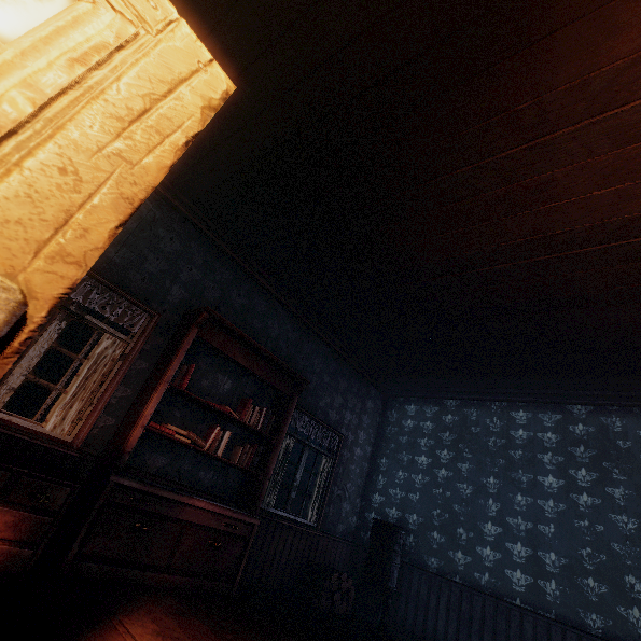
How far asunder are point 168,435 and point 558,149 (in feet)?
14.6

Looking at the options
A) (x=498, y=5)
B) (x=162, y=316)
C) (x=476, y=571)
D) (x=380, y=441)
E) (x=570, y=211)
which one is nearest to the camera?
(x=498, y=5)

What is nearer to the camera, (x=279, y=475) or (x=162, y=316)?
(x=162, y=316)

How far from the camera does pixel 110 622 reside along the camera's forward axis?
7.65ft

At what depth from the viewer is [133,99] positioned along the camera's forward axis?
95 cm

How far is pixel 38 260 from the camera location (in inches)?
29.5

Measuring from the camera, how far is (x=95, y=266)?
3.66m

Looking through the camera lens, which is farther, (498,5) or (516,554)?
(516,554)

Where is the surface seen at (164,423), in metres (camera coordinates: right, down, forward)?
(-1.76, 1.16, 3.85)

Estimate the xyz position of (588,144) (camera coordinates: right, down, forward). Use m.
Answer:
(2.02, -1.32, 2.63)

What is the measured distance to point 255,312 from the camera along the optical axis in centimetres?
526

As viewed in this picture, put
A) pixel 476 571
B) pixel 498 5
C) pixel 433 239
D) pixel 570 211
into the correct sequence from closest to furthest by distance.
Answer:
pixel 498 5
pixel 570 211
pixel 433 239
pixel 476 571

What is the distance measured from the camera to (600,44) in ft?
7.07

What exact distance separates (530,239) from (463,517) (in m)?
4.51

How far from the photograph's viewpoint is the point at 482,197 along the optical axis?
3247 mm

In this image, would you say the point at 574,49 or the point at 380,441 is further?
the point at 380,441

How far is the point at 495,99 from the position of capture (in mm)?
2559

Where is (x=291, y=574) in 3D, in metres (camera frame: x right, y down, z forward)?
(-0.44, 3.83, 5.20)

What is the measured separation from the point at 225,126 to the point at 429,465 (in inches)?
244

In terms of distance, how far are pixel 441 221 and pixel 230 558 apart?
443cm

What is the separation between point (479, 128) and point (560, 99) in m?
0.52

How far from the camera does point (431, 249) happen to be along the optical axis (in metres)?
3.97

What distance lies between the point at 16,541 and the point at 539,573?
5914 mm
